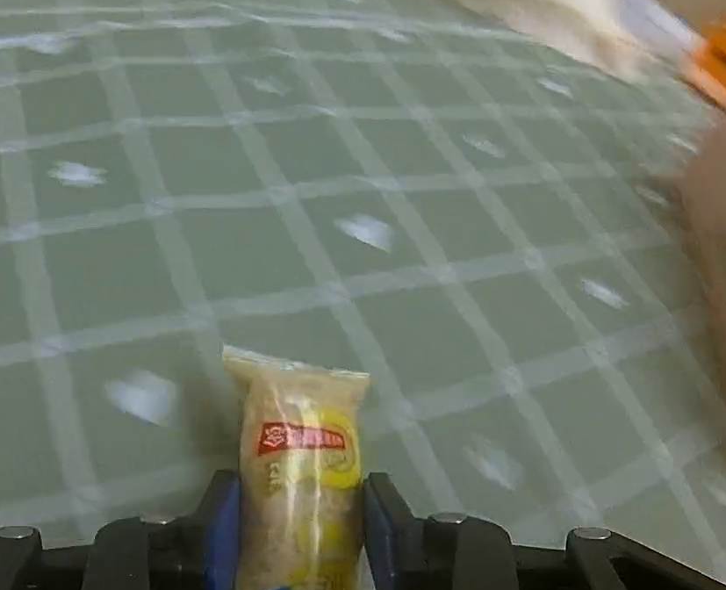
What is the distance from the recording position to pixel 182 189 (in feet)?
0.79

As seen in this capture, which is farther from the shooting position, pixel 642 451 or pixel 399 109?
pixel 399 109

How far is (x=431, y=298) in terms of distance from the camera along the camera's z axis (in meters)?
0.24

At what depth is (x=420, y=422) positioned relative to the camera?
205 millimetres

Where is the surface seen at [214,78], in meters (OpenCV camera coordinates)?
(-0.068, -0.103, 0.294)

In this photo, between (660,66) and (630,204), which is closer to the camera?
(630,204)

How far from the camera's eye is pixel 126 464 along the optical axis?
0.544ft

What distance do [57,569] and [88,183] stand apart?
18.0 centimetres

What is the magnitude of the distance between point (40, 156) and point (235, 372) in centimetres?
14.1

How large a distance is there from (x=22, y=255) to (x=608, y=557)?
19.5 cm

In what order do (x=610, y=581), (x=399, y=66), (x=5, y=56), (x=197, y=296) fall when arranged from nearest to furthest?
(x=610, y=581) < (x=197, y=296) < (x=5, y=56) < (x=399, y=66)

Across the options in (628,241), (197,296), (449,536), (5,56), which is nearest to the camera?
(449,536)

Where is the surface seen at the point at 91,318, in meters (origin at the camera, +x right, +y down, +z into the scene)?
(-0.084, 0.007, 0.192)

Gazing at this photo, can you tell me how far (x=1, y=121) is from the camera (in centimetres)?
23.7

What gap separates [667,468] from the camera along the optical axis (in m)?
0.23

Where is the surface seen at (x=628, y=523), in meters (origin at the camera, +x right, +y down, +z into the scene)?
(0.093, 0.077, 0.204)

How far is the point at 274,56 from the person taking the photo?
32.2 cm

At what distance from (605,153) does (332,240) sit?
0.678 ft

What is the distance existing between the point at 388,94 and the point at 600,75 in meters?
0.21

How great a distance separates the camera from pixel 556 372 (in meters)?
0.24

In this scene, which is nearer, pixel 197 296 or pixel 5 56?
pixel 197 296

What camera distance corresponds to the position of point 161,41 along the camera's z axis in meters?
0.30

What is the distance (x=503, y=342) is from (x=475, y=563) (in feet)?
0.52
